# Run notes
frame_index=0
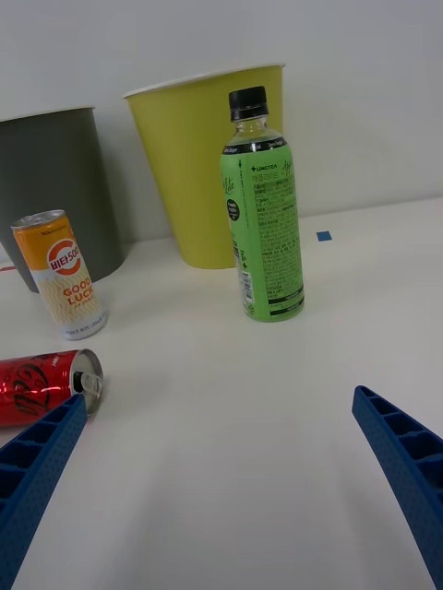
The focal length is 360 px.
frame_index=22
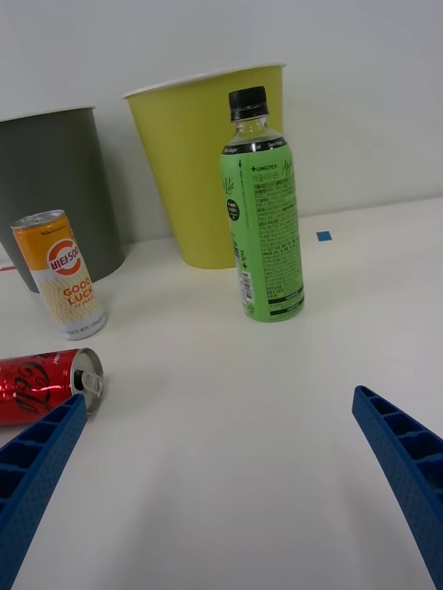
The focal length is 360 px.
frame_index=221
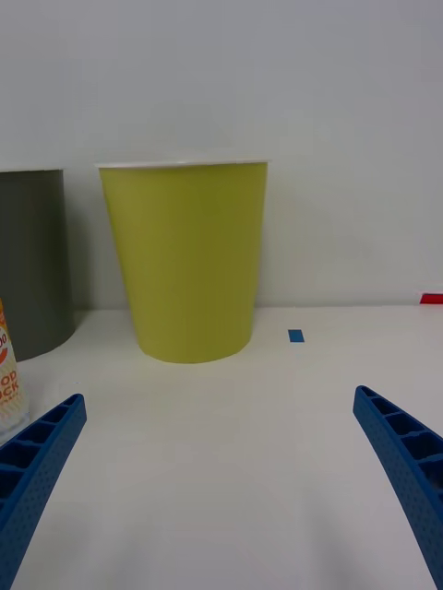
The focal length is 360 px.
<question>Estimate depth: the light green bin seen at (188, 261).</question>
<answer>387 mm from the camera.</answer>
